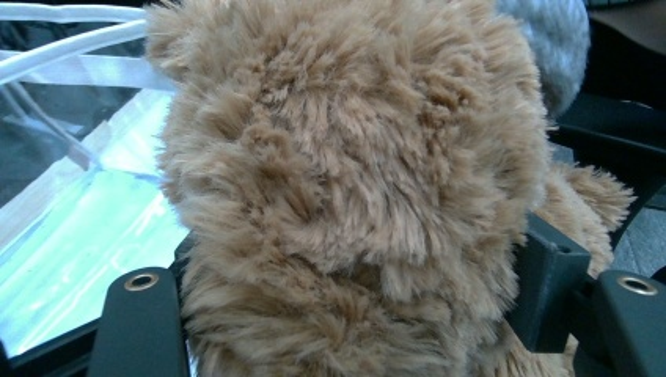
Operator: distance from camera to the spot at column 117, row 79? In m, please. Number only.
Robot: 0.283
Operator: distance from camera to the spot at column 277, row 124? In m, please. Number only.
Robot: 0.069
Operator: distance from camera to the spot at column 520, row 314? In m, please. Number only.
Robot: 0.079
